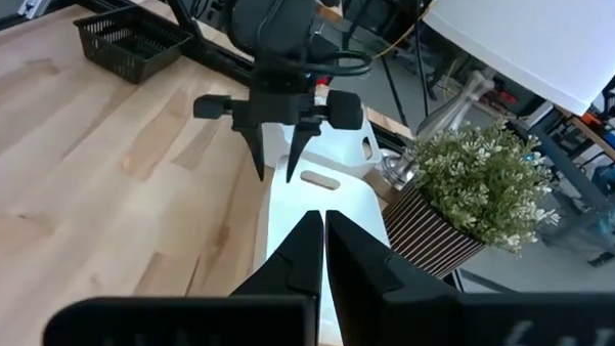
<question>The spot at pixel (401, 203) vs the spot at pixel (508, 212): is the first one farther from the camera? Write 1 for yes and 0 for no.</question>
<answer>1</answer>
<question>The spot at pixel (419, 193) vs the spot at pixel (581, 249): is the first one farther from the camera? Write 1 for yes and 0 for no.</question>
<answer>0</answer>
<question>The spot at pixel (302, 25) vs the spot at pixel (266, 265): is the first one farther from the camera? Write 1 for yes and 0 for no.</question>
<answer>1</answer>
<question>How far does the spot at pixel (304, 233) lie from the point of view of this shot? Answer in a sentence.</question>
<answer>I'd estimate 8.6 centimetres.</answer>
<question>The spot at pixel (266, 265) from the spot at pixel (419, 193), distance? Tell me briefly.</question>
<answer>Close to 39.1 centimetres.</answer>
<question>Tell me the distance between the spot at pixel (401, 203) and the spot at pixel (302, 25). Tell me briefly.</question>
<answer>28.7 centimetres</answer>
